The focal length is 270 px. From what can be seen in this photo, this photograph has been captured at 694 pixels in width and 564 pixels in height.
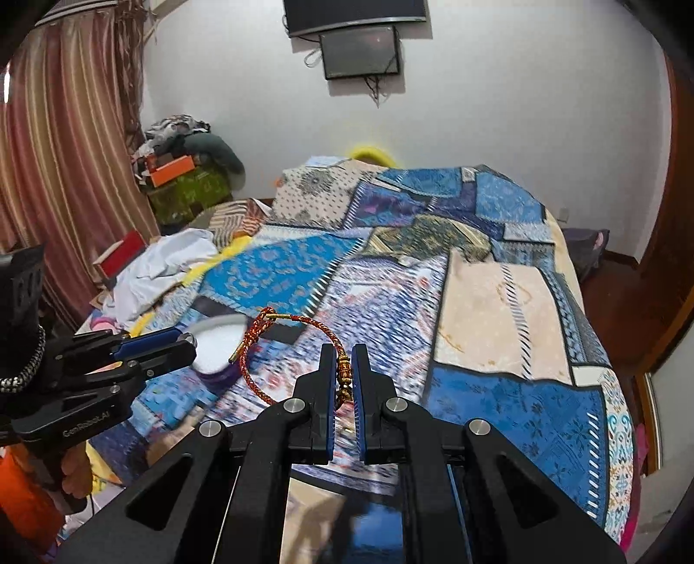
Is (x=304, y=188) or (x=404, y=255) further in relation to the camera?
(x=304, y=188)

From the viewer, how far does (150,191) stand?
4.508 ft

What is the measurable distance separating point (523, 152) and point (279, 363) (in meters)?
1.573

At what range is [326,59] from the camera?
1011 millimetres

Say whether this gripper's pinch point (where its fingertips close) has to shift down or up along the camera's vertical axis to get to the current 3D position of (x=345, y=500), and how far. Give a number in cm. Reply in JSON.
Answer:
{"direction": "down", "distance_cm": 9.4}

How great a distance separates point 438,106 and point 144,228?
6.577 ft

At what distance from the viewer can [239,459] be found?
63 mm

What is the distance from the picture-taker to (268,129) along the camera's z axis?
1435 mm

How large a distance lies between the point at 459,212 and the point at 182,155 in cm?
156.4

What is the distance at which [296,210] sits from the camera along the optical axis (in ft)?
2.229

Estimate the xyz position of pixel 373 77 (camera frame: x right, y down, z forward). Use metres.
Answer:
(0.185, -1.100, 1.081)

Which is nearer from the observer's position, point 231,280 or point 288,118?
point 231,280

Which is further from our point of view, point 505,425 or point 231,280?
point 231,280

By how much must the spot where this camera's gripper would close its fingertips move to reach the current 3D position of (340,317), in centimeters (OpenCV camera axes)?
(0.1, -0.4, 16.0)

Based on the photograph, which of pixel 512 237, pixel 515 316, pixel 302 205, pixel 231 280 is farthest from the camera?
pixel 302 205

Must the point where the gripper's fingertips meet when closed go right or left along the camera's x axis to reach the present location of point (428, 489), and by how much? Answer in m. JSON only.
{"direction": "right", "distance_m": 0.019}

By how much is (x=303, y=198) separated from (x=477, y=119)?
1108 mm

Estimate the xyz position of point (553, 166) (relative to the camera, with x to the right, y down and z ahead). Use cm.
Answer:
(121.8, -68.1, 103.3)

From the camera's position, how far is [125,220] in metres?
1.375

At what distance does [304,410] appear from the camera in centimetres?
7.6

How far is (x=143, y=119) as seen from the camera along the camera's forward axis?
141.7 cm

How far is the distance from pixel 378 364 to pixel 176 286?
719 millimetres

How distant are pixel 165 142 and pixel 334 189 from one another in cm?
136.6

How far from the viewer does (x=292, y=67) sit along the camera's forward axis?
1.133 metres

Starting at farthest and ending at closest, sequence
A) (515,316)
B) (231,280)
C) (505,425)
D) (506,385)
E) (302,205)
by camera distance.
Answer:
(302,205), (231,280), (515,316), (506,385), (505,425)

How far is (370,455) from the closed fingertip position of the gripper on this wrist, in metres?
0.064

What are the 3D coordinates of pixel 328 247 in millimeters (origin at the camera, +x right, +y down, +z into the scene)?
(-17, -73, 499)
